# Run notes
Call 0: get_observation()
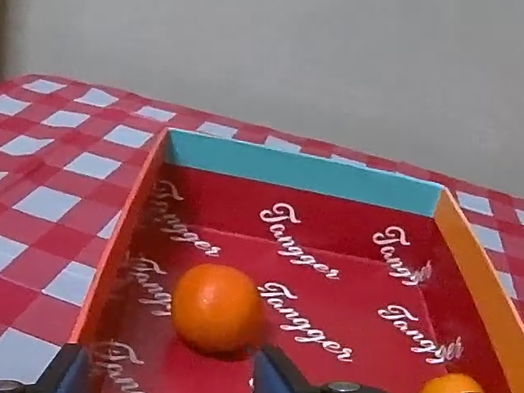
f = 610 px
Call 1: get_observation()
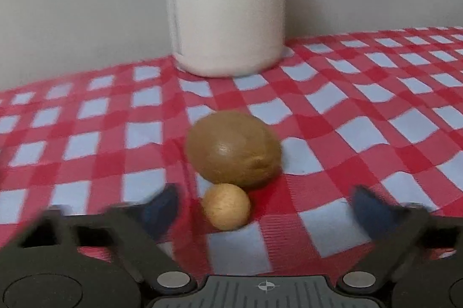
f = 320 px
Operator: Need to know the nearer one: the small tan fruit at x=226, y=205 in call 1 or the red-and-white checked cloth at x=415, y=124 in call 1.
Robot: the small tan fruit
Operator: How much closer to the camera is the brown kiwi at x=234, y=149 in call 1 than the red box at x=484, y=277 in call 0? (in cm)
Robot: 8.6 cm
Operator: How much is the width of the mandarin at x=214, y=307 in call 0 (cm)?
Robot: around 3.8 cm
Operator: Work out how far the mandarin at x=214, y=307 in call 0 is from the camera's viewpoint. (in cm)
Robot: around 24.2 cm
